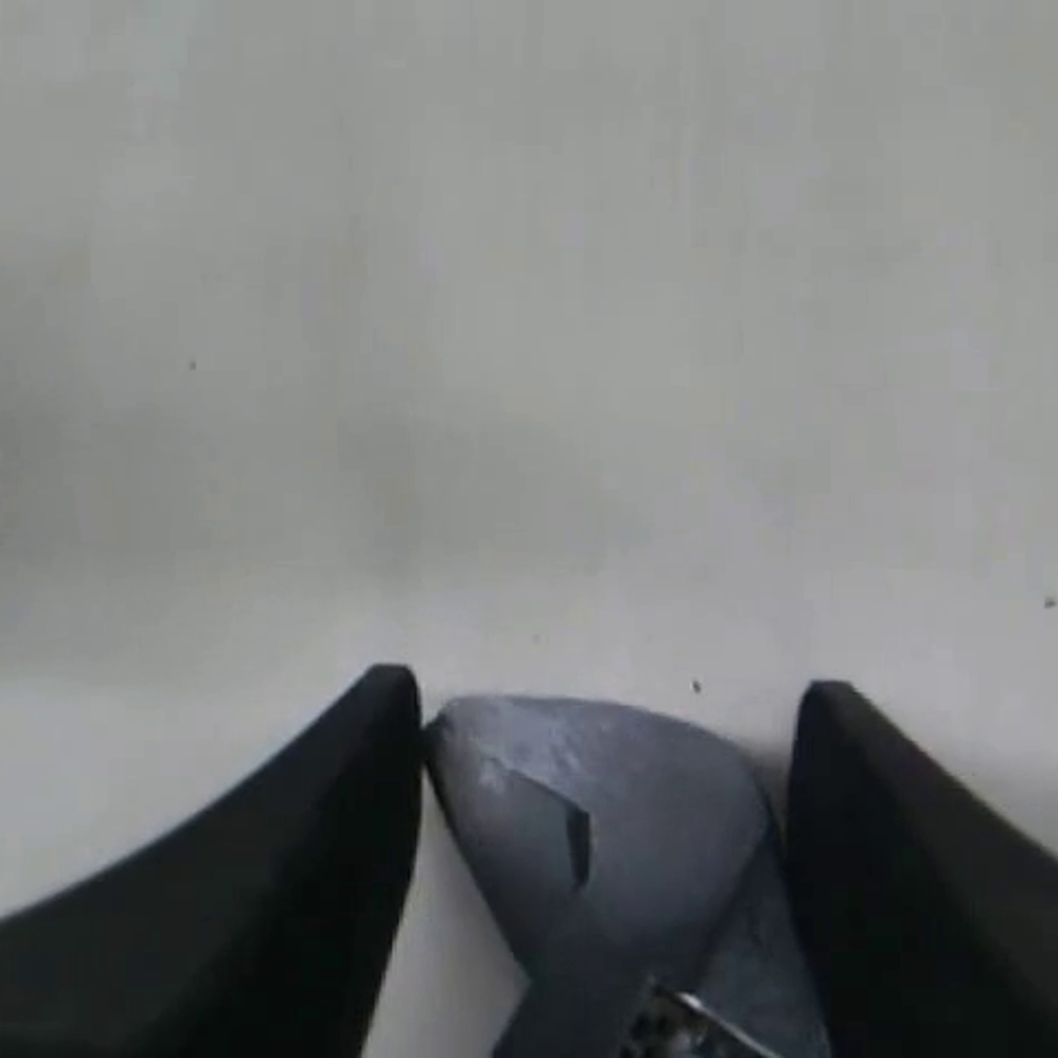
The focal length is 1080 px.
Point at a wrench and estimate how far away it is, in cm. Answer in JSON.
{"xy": [607, 838], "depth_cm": 11.0}
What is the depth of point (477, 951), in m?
0.127
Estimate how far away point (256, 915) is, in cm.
6.8
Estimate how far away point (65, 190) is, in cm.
16.5
